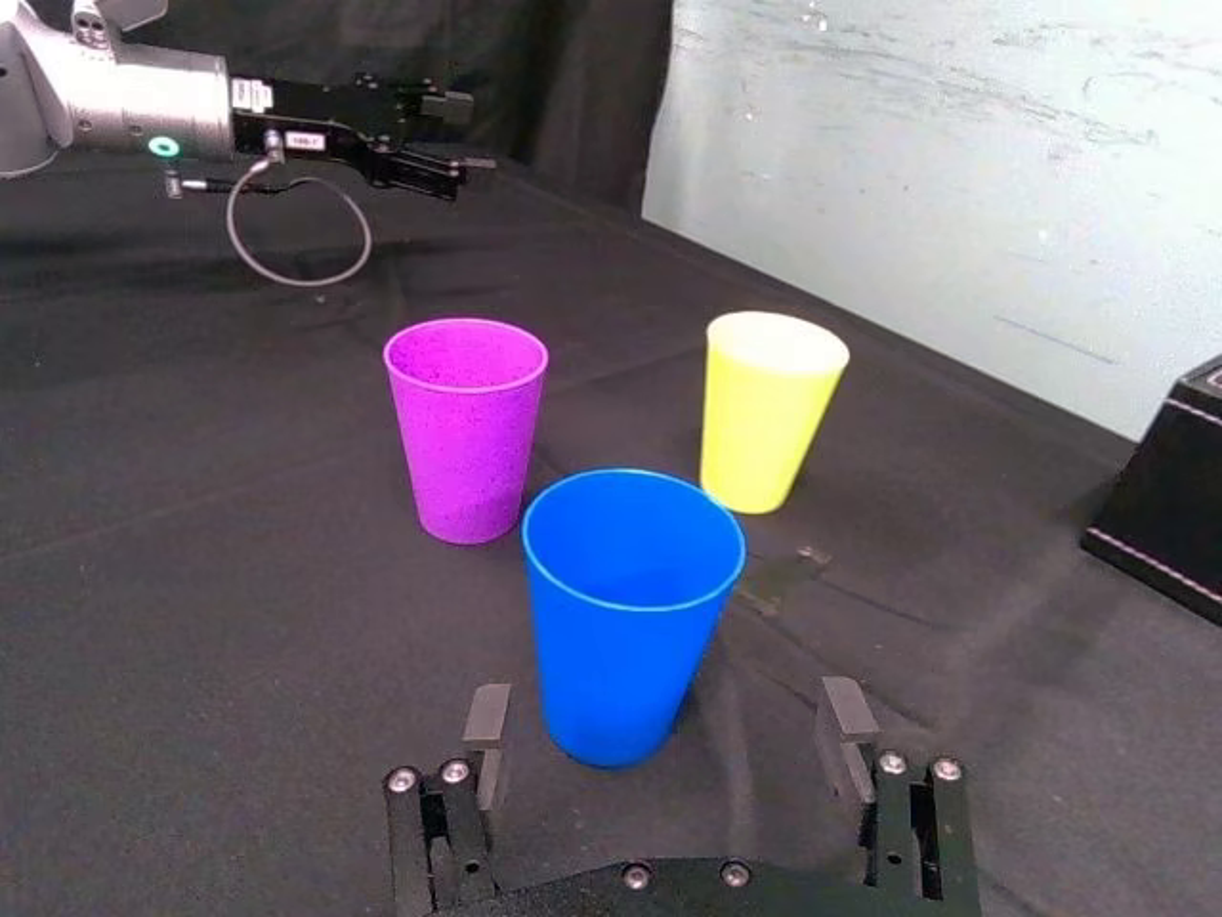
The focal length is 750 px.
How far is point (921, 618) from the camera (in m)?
0.319
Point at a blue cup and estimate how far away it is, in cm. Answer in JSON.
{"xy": [631, 614], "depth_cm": 18.9}
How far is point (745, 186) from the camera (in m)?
0.982
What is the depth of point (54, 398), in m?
0.383
